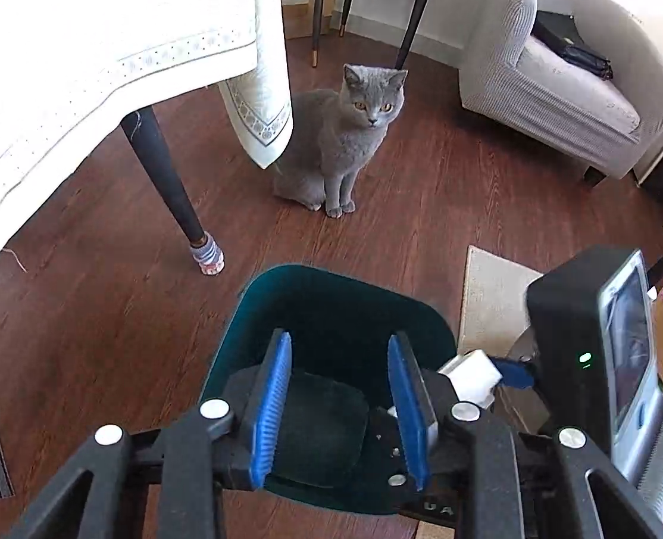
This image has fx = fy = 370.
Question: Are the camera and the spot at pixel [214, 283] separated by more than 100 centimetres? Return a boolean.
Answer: false

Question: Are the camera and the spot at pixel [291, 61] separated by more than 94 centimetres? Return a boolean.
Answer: true

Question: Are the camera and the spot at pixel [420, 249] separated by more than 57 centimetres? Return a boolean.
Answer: true

